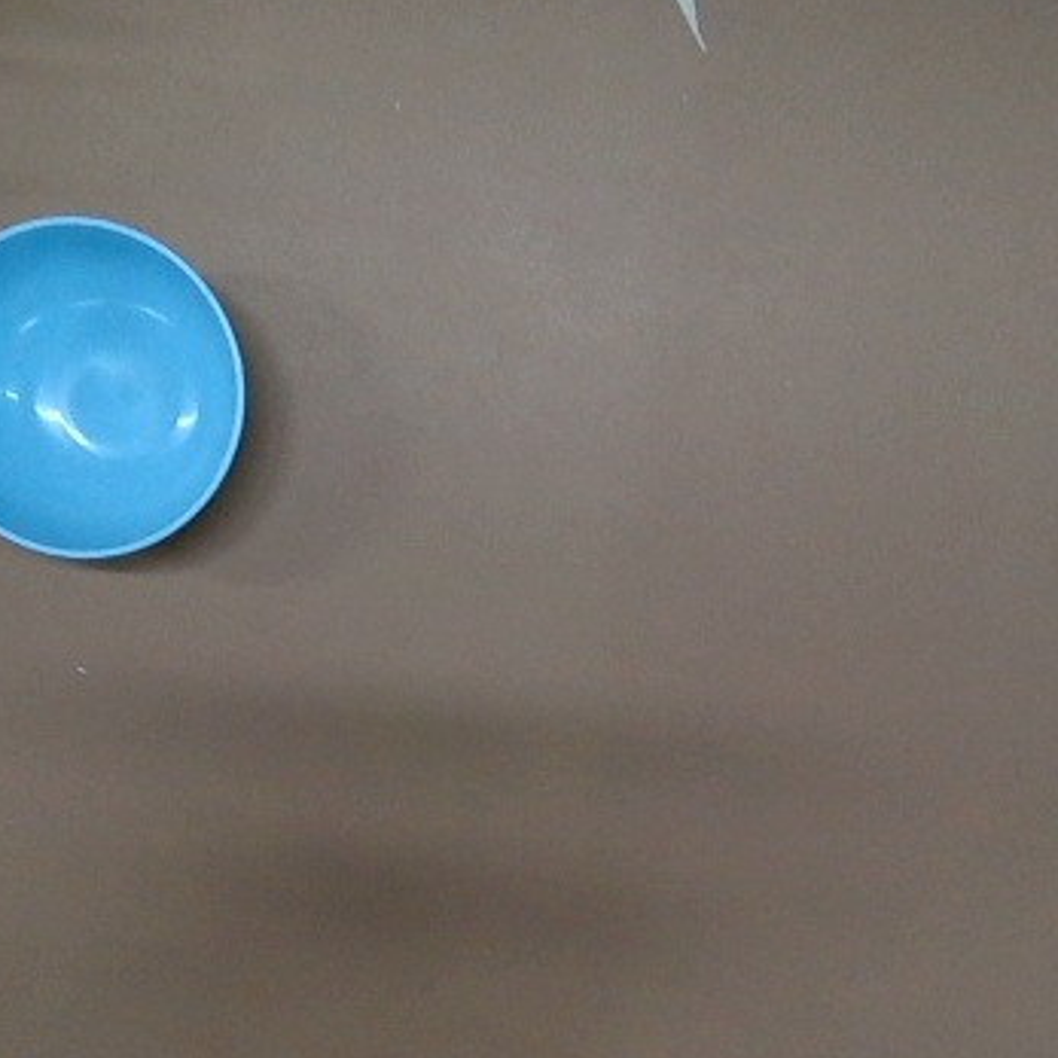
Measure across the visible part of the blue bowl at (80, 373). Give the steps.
True span ≈ 13.5 cm
Edges: (77, 218), (77, 556)
Span in pixels = 556 - 218 = 338 px
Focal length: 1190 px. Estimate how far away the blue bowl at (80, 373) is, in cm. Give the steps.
Depth = focal length · true span / span in pixels = 1190 · 13.5 / 338 = 47.5 cm
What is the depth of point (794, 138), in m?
0.508
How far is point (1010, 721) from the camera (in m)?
0.546
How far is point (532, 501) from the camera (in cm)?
53.1
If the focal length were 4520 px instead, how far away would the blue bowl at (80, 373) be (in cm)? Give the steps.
Depth = focal length · true span / span in pixels = 4520 · 13.5 / 338 = 180.5 cm
